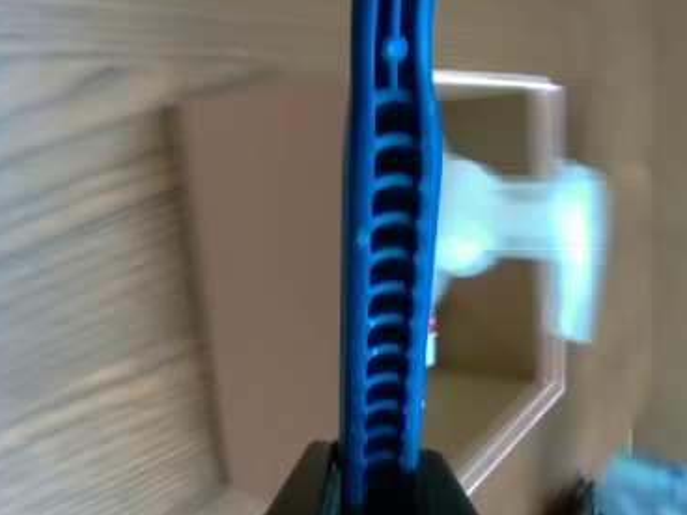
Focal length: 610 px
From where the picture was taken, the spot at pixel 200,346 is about 0.282 metres away.
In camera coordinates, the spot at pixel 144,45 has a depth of 0.252 metres.
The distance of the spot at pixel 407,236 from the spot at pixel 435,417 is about 0.293 metres.
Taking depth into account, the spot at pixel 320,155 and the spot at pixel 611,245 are 0.672 metres apart.
